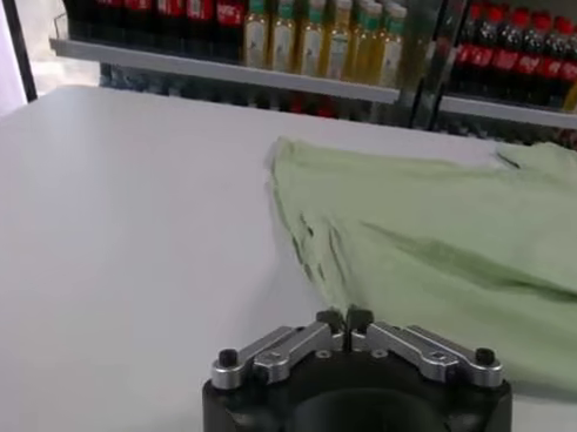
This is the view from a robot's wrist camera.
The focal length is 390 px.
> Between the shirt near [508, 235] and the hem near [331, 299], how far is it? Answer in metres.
0.195 m
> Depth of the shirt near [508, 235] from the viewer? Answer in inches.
13.5 in
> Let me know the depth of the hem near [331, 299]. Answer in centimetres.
26.5 cm
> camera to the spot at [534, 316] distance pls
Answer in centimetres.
25.2 cm
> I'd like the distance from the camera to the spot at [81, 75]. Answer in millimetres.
1619 mm
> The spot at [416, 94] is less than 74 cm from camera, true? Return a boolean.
false
